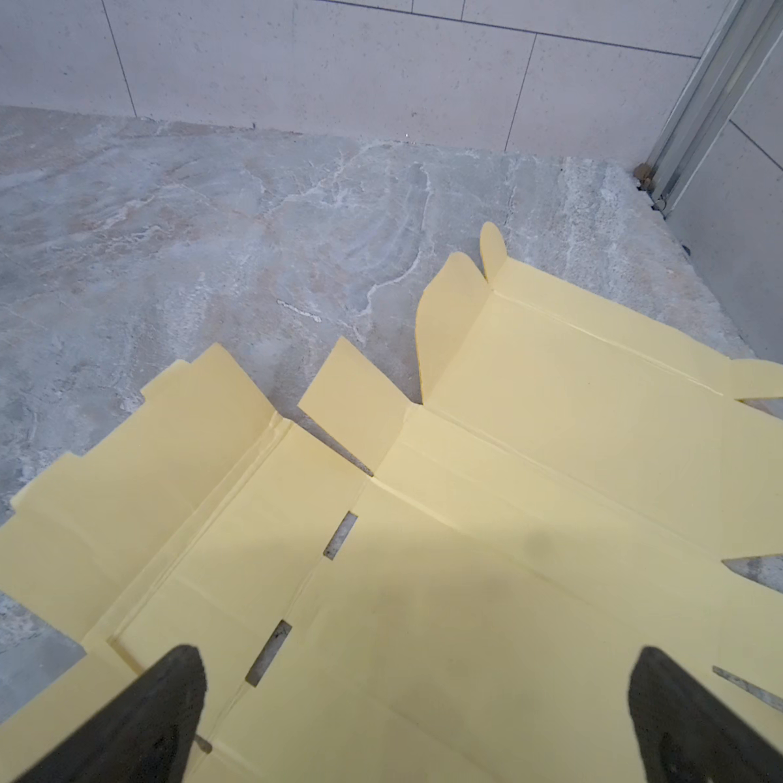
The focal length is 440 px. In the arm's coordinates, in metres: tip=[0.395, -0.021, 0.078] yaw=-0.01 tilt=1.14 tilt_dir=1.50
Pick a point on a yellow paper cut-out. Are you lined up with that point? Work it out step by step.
Yellow paper cut-out: at (557, 504)
Going straight down, the gripper lands at: (377, 715)
Error right in the picture ≈ 0.075 m
Error up in the picture ≈ 0.073 m
Picture right, in the arm's axes = (cos(yaw), sin(yaw)) = (cos(-0.01), sin(-0.01)) = (1.000, -0.010)
Picture up, in the arm's axes = (-sin(yaw), cos(yaw)) = (0.010, 1.000)
Move = error right * picture right + error up * picture up = 0.075 * (1.000, -0.010) + 0.073 * (0.010, 1.000) = (0.076, 0.072) m
New position = tip + move = (0.395, -0.021) + (0.076, 0.072) = (0.471, 0.051) m
Length of the move = sqrt(0.076^2 + 0.072^2) = 0.105 m
Lined up (within 0.02 m)? 0.105 >= 0.02, so no
